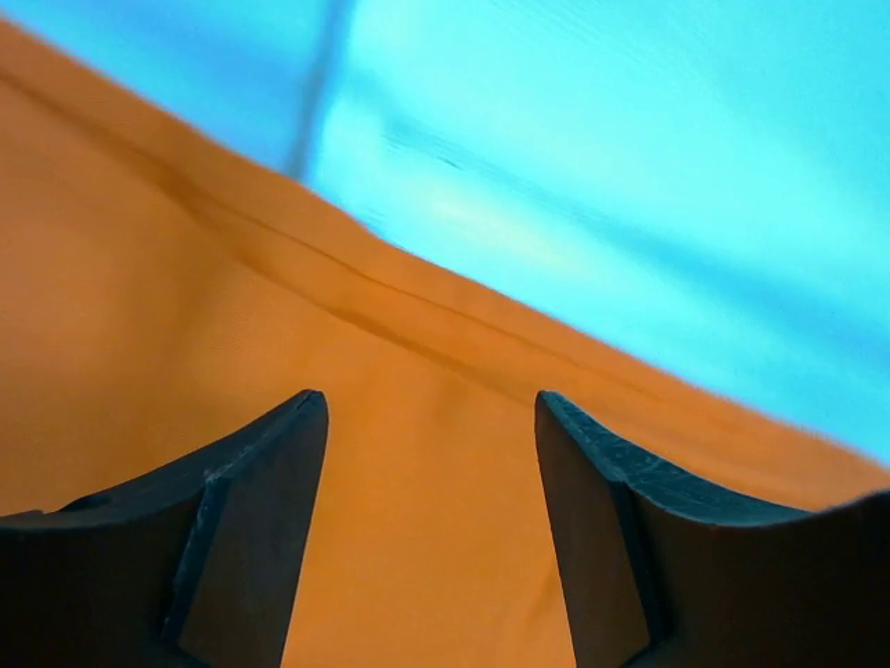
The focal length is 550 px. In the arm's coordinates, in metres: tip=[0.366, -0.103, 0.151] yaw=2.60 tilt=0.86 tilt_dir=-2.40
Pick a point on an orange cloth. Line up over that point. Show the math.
Orange cloth: pixel (184, 291)
Where the gripper would land: (355, 356)
Error right in the picture ≈ -0.077 m
Error up in the picture ≈ 0.033 m
Picture right, in the arm's axes = (cos(yaw), sin(yaw)) = (cos(2.60), sin(2.60)) = (-0.857, 0.516)
Picture up, in the arm's axes = (-sin(yaw), cos(yaw)) = (-0.516, -0.857)
Move = error right × picture right + error up × picture up = -0.077 × (-0.857, 0.516) + 0.033 × (-0.516, -0.857) = (0.049, -0.068) m
New position = tip + move = (0.366, -0.103) + (0.049, -0.068) = (0.415, -0.171) m
Length of the move = √(0.049² + (-0.068)²) = 0.084 m
Lined up already (within 0.02 m)? 0.084 ≥ 0.02, so no
